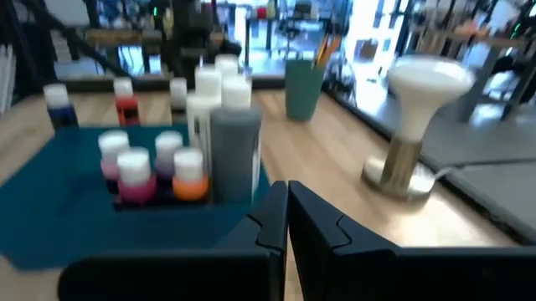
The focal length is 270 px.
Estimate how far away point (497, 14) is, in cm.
299.5
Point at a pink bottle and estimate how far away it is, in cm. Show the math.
Position in the image: (136, 183)
Edge pixels: (135, 147), (137, 204)
Size in the image = √((137 - 135)² + (204 - 147)²) = 57 px
Physical size ≈ 5.2 cm
Distance = focal length × physical size / size in the image = 270 × 5.2 / 57 = 24.6 cm
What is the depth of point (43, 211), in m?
0.302
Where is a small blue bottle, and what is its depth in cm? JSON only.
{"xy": [62, 113], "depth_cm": 39.7}
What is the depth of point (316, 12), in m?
4.664
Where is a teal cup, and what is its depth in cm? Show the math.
Position in the image: (304, 75)
Edge pixels: (285, 89), (320, 91)
Size in the image = √((320 - 285)² + (91 - 89)²) = 35 px
Physical size ≈ 7.2 cm
Distance = focal length × physical size / size in the image = 270 × 7.2 / 35 = 55.5 cm
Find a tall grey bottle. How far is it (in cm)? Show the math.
Position in the image: (235, 118)
Edge pixels: (211, 140), (260, 140)
Size in the image = 260 - 211 = 49 px
Physical size ≈ 4.5 cm
Distance = focal length × physical size / size in the image = 270 × 4.5 / 49 = 24.8 cm
